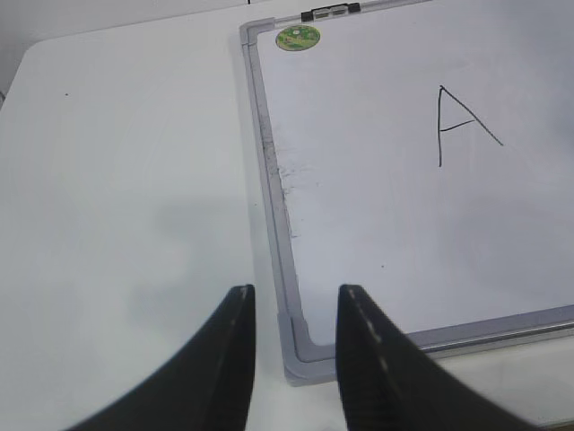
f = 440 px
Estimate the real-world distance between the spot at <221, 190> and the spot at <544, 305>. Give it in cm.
~27.2 centimetres.
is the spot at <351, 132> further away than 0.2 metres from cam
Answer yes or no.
Yes.
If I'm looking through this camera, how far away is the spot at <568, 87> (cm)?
~43.6 centimetres.
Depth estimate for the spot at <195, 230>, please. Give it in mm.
~385 millimetres.
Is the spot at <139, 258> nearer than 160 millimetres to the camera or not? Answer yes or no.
No.
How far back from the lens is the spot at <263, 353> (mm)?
~312 millimetres.
